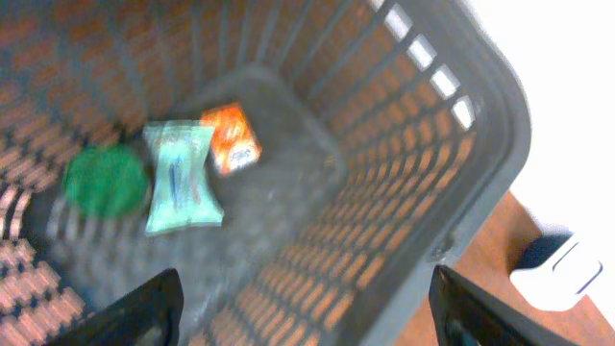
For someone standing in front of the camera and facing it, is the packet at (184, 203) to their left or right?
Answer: Right.
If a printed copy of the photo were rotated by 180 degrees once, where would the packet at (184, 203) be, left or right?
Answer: Right.
